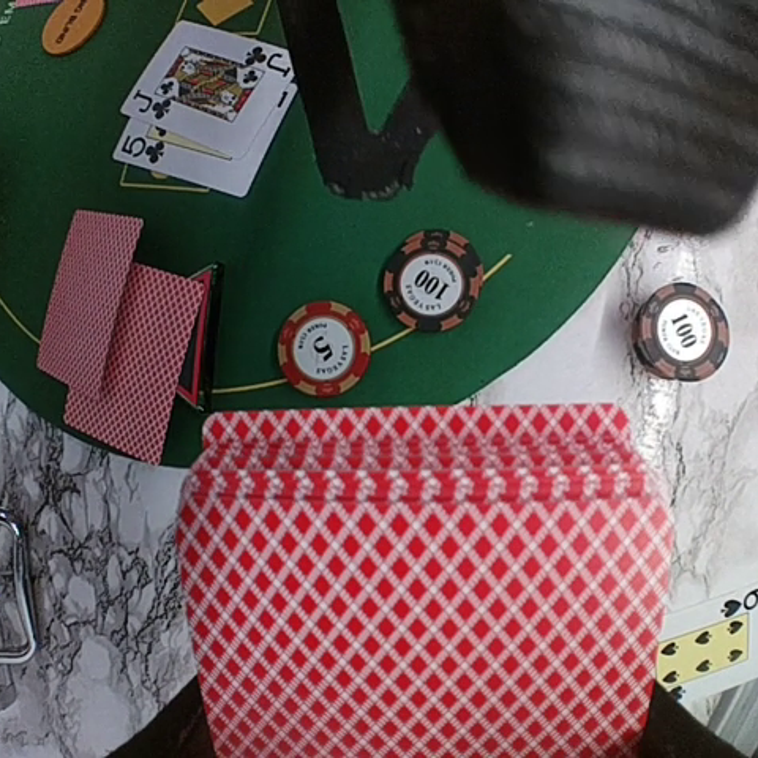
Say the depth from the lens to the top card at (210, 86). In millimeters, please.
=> roughly 229 mm
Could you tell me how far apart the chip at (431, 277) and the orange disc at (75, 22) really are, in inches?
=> roughly 11.1 in
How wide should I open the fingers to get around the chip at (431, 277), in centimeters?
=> roughly 4.4 cm
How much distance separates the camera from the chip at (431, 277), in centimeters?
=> roughly 22.0 cm
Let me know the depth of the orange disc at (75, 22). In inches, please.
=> roughly 9.0 in
